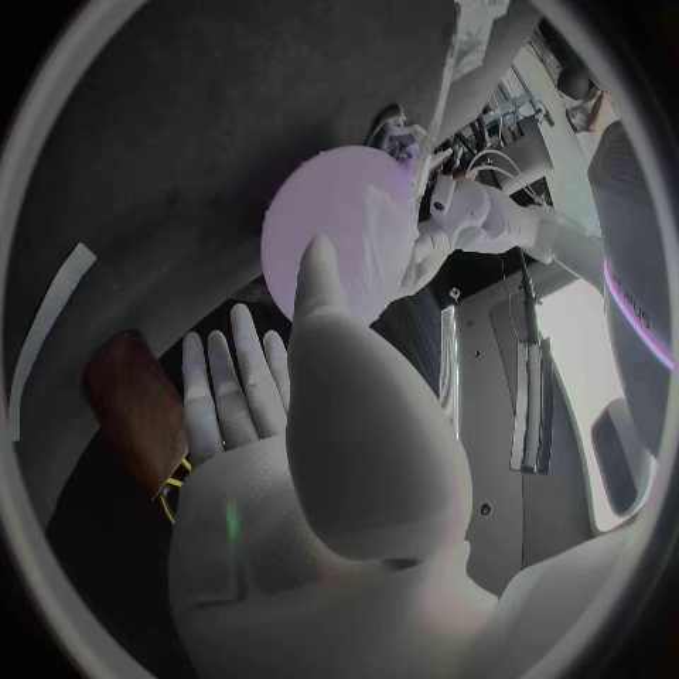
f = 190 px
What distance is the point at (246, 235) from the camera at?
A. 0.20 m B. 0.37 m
A

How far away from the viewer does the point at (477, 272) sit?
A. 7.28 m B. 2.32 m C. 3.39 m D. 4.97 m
B

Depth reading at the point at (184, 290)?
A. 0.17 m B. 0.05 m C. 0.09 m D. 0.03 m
A

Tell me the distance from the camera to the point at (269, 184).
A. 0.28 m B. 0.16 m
B

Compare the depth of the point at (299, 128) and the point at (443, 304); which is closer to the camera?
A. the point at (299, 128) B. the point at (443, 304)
A

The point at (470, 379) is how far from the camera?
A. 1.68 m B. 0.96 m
A

